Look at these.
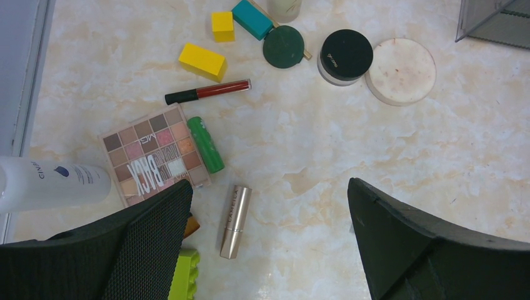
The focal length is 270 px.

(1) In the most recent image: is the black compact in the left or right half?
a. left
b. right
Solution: b
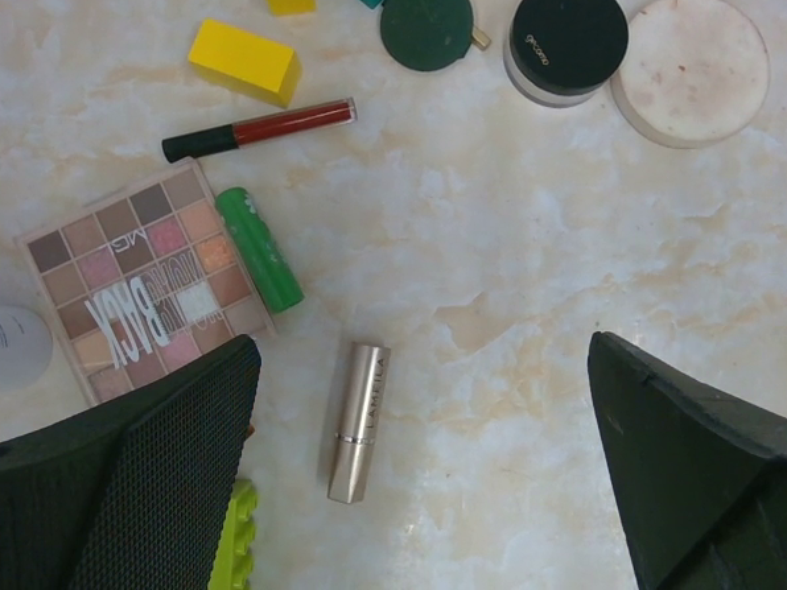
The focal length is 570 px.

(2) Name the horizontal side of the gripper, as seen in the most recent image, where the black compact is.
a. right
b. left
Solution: a
